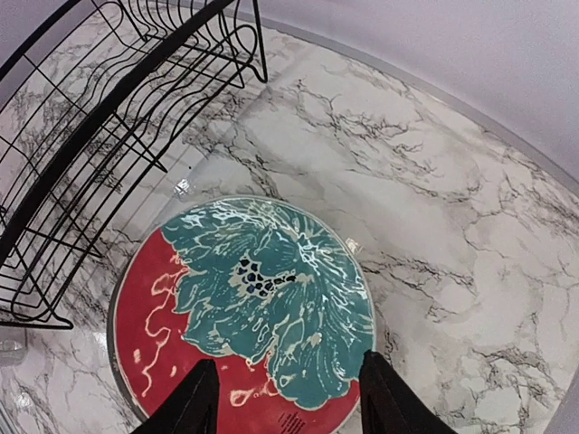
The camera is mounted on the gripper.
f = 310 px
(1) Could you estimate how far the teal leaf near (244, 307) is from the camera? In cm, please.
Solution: 23.4
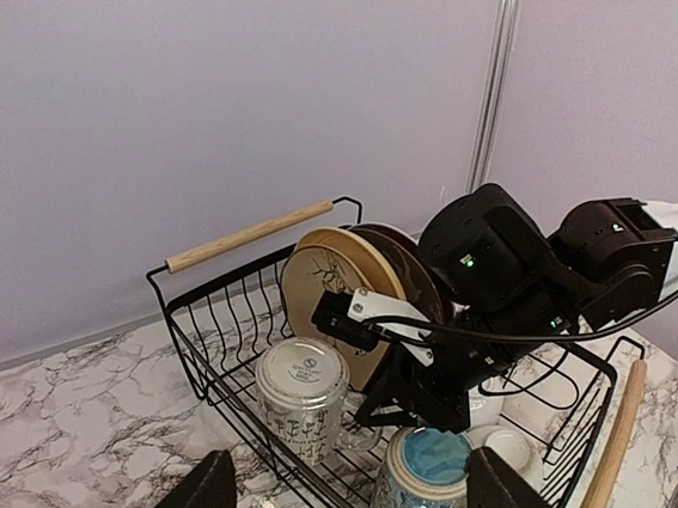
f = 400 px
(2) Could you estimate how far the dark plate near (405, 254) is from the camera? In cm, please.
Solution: 45.0
